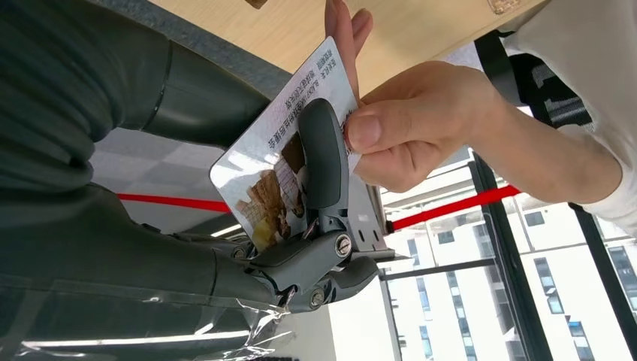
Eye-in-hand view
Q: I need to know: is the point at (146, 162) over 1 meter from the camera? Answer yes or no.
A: yes
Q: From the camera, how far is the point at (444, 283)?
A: about 364 centimeters
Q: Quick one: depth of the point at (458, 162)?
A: about 337 centimeters
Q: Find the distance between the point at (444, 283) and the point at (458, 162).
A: about 137 centimeters
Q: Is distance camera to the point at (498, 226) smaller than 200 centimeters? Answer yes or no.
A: no
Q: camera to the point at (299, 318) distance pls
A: about 324 centimeters
